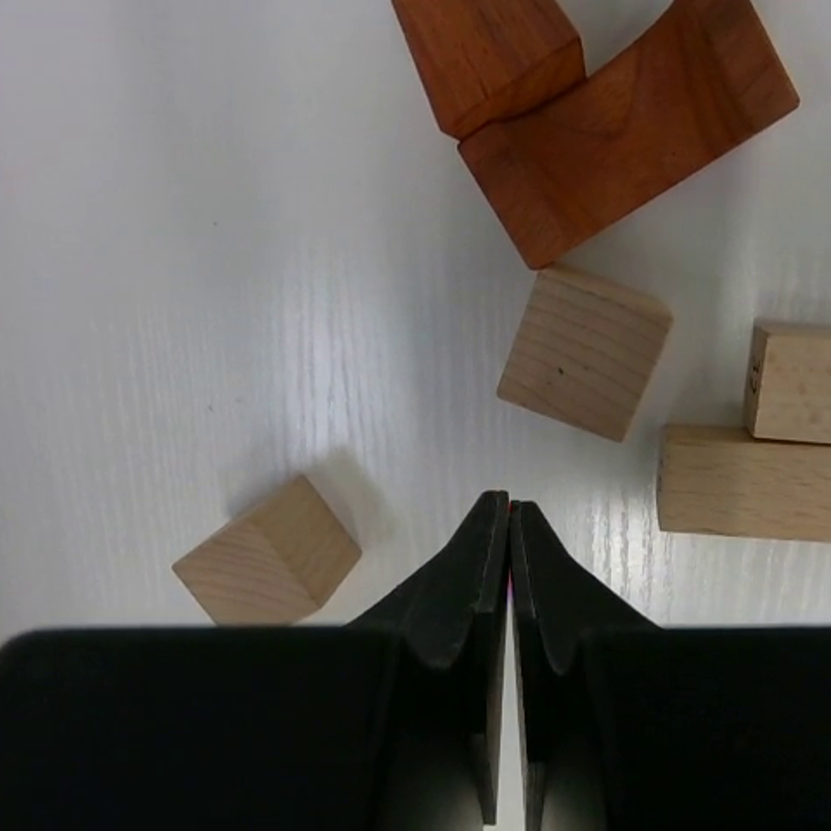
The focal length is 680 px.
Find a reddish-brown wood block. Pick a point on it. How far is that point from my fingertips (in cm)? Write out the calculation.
Where the fingertips would meet: pixel (501, 523), depth ≈ 14.9 cm
Reddish-brown wood block: pixel (561, 168), depth ≈ 14.6 cm
Ahead = object depth − fingertip depth = 14.6 − 14.9 = -0.3 cm
Right of the fingertips ≈ 1.3 cm
Down from the fingertips ≈ -7.6 cm
Total distance = √(ahead² + right² + down²) = √((-0.3)² + 1.3² + (-7.6)²) = 7.7 cm
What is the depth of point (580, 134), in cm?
14.8
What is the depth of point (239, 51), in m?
0.163
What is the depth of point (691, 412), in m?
0.173
